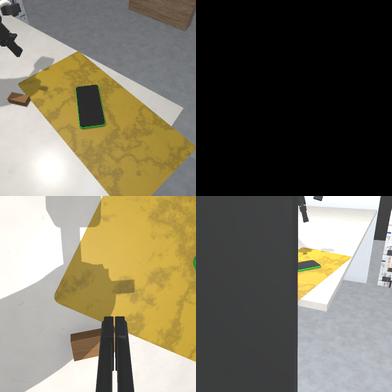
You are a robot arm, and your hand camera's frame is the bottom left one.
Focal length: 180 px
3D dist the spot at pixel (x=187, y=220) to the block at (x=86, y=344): 21.4 cm
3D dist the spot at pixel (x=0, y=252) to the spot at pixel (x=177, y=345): 28.1 cm
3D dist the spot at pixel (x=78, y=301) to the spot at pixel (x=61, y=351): 7.6 cm
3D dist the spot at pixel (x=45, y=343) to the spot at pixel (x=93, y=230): 16.1 cm
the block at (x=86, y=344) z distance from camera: 22.8 cm
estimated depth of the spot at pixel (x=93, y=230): 21.7 cm
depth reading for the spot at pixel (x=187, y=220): 23.0 cm
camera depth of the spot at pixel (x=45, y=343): 24.3 cm
